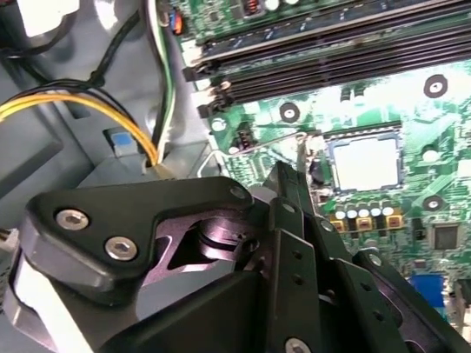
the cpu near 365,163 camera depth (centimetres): 19.8
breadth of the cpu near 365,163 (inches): 1.5
